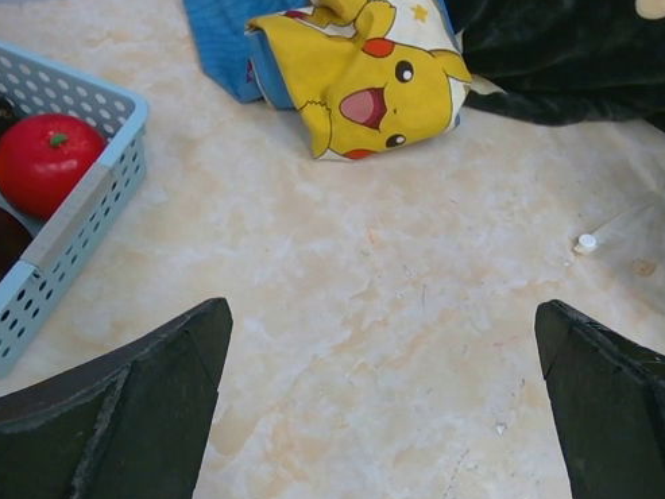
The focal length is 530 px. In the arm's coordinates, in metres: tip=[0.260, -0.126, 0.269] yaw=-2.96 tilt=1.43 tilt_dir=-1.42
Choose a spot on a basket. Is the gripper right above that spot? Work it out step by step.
Basket: pixel (77, 225)
Spot straight below the gripper: (320, 467)
Gap right in the picture ≈ -0.169 m
Gap up in the picture ≈ 0.125 m
Picture right, in the arm's axes = (cos(yaw), sin(yaw)) = (cos(-2.96), sin(-2.96)) = (-0.984, -0.181)
Picture up, in the arm's axes = (-sin(yaw), cos(yaw)) = (0.181, -0.984)
Move = gap right * picture right + gap up * picture up = -0.169 * (-0.984, -0.181) + 0.125 * (0.181, -0.984) = (0.189, -0.092) m
Target = tip + move = (0.260, -0.126) + (0.189, -0.092) = (0.449, -0.218) m
Distance to move = sqrt(0.189^2 + (-0.092)^2) = 0.210 m
Lined up (within 0.02 m)? 0.210 >= 0.02, so no
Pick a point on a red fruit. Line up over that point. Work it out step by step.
Red fruit: pixel (43, 158)
Spot straight below the gripper: (320, 467)
Gap right in the picture ≈ -0.202 m
Gap up in the picture ≈ 0.171 m
Picture right, in the arm's axes = (cos(yaw), sin(yaw)) = (cos(-2.96), sin(-2.96)) = (-0.984, -0.181)
Picture up, in the arm's axes = (-sin(yaw), cos(yaw)) = (0.181, -0.984)
Move = gap right * picture right + gap up * picture up = -0.202 * (-0.984, -0.181) + 0.171 * (0.181, -0.984) = (0.230, -0.132) m
Target = tip + move = (0.260, -0.126) + (0.230, -0.132) = (0.490, -0.258) m
Distance to move = sqrt(0.230^2 + (-0.132)^2) = 0.265 m
Already lined up (within 0.02 m)? 0.265 >= 0.02, so no
